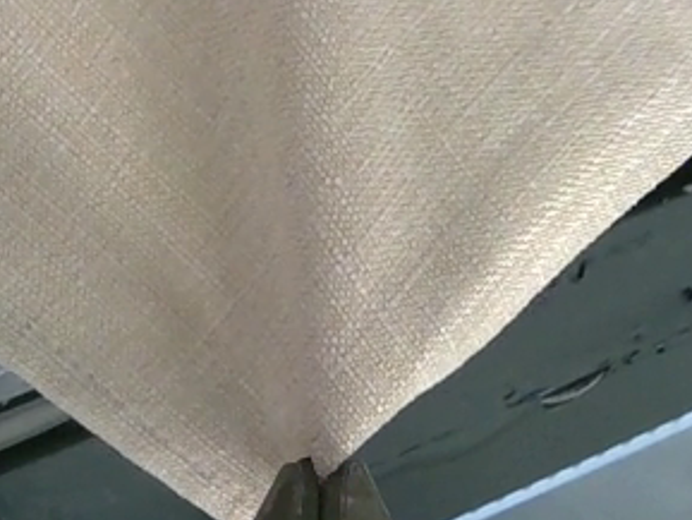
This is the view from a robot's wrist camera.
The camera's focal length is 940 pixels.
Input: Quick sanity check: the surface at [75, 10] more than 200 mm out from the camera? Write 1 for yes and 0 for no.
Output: 0
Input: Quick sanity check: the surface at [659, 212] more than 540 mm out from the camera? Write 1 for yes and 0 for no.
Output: 0
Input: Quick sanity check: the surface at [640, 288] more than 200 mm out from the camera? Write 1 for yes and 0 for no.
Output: 1
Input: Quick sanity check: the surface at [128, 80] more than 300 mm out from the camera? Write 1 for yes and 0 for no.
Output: 0
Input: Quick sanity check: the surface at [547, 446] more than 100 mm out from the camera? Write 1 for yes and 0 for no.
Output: 1
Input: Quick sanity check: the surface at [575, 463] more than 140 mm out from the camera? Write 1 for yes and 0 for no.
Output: 1
